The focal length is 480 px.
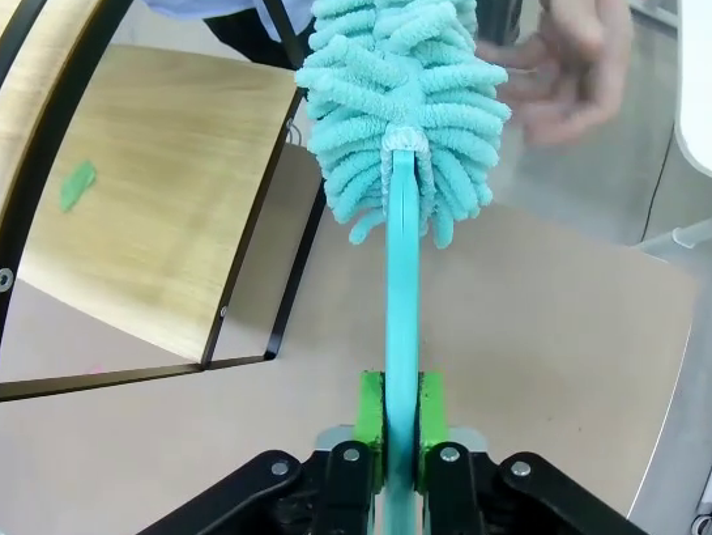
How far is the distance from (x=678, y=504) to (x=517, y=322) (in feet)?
3.71

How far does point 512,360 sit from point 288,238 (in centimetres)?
24.4

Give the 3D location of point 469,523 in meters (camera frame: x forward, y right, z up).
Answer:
(0.078, 0.021, -0.048)

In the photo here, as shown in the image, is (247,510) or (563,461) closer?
(247,510)

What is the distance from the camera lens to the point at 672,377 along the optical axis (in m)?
0.40

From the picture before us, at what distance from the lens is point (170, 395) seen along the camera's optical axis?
46.2 centimetres

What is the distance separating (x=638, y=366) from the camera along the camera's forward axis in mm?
402

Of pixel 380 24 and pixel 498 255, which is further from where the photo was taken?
pixel 498 255

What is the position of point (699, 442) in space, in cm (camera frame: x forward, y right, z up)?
(101.1, 95.1, -48.8)

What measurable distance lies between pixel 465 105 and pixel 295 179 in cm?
34.5

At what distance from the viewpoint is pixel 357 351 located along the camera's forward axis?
42.9 centimetres

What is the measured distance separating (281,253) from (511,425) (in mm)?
275

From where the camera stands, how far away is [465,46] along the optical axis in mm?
135

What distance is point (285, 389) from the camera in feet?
1.43

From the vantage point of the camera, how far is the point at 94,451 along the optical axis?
1.560 ft

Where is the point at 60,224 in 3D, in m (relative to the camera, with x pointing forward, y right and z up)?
(0.354, -0.253, 0.036)

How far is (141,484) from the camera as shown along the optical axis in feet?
1.50

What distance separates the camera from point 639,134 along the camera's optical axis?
1.13 m

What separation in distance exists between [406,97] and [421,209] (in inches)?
1.32

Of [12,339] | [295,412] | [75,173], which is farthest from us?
[12,339]

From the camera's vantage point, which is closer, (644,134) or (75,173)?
(75,173)

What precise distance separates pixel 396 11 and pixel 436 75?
0.03 metres

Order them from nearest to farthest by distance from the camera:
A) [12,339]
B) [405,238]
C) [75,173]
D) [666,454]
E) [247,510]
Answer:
[247,510] < [405,238] < [75,173] < [12,339] < [666,454]
